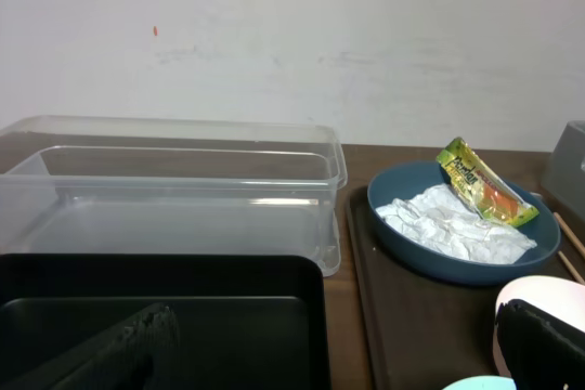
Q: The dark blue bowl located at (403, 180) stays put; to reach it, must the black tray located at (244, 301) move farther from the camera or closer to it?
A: farther
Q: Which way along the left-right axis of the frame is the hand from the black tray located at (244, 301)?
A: right
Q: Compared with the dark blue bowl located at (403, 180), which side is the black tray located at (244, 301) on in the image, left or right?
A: left
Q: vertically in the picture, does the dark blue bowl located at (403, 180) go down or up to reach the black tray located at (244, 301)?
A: down
